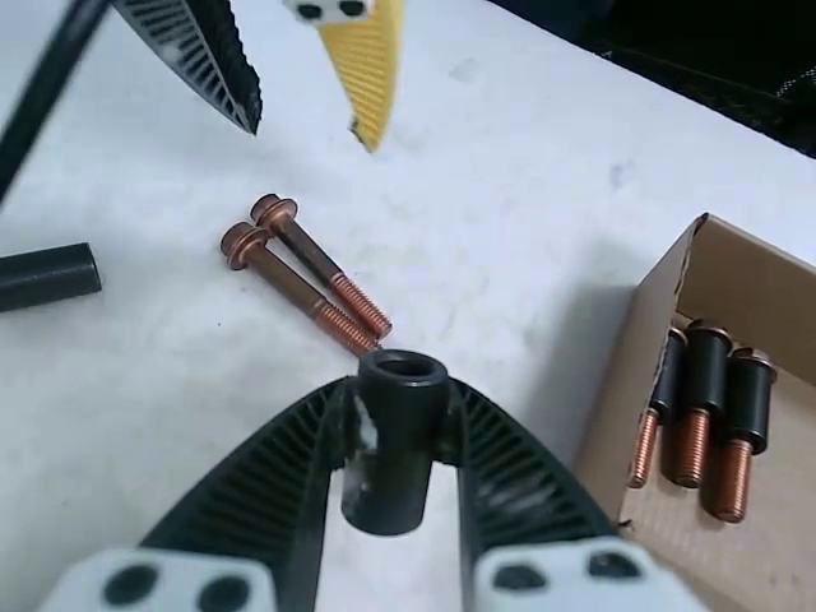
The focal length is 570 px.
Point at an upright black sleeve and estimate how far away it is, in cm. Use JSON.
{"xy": [393, 446], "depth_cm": 12.2}
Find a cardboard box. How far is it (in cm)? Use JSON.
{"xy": [666, 297], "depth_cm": 21.6}
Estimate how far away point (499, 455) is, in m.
0.103
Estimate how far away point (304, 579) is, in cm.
8.6
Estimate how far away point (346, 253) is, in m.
0.246
